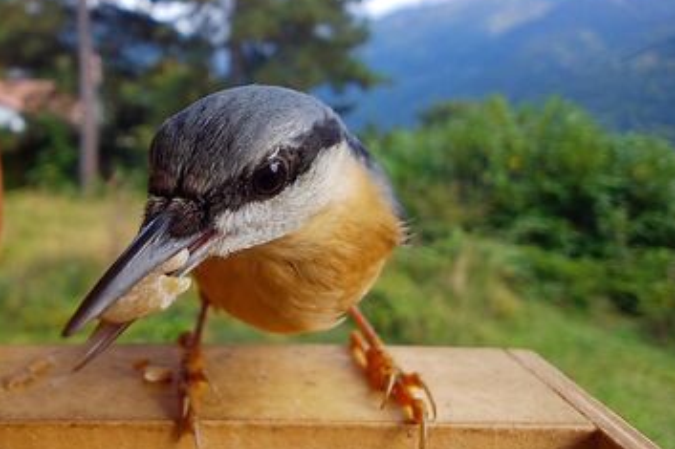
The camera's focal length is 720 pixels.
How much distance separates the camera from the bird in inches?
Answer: 5.0
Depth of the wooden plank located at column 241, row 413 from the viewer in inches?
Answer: 5.7
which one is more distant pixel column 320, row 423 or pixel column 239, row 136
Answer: pixel column 320, row 423
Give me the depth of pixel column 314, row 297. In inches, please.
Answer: 5.8
